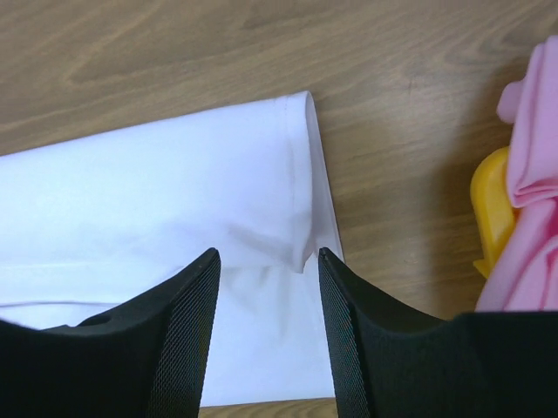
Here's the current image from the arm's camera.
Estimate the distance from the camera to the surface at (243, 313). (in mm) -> 245 millimeters
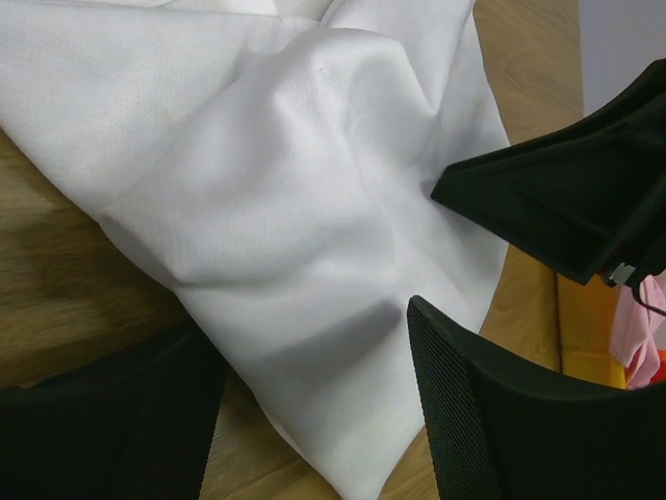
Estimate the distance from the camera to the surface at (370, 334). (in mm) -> 151 millimeters
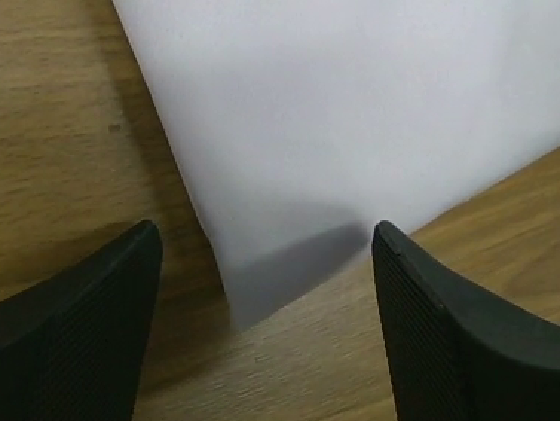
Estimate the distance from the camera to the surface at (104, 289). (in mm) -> 105 millimeters
